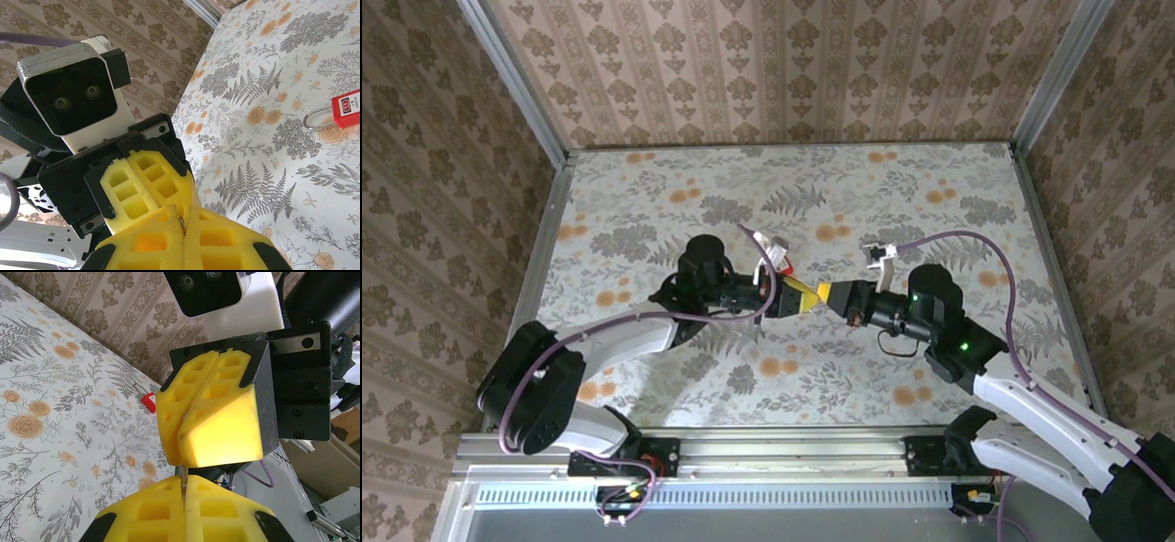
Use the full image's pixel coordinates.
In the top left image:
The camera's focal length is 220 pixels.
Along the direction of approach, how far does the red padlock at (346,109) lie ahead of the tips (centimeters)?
18 cm.

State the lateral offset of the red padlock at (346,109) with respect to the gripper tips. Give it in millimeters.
203 mm to the right.

